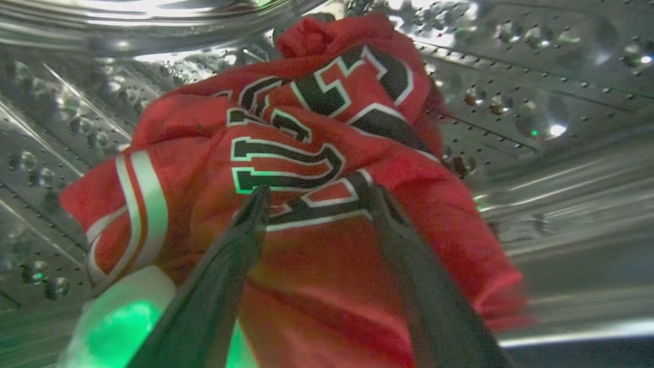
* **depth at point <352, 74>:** 13.9 cm
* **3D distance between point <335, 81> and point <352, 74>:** 1.0 cm
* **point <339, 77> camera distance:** 13.9 cm
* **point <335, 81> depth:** 13.9 cm
